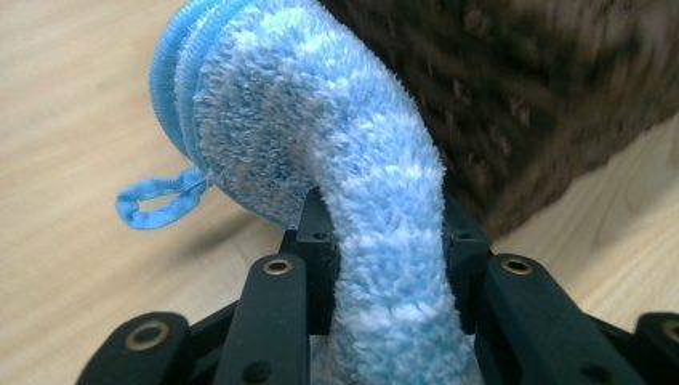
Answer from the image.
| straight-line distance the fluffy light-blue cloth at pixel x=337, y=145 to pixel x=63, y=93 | 222 millimetres |
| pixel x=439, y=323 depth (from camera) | 69 millimetres |
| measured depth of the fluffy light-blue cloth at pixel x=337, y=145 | 77 millimetres |
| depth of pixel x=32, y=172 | 185 millimetres |
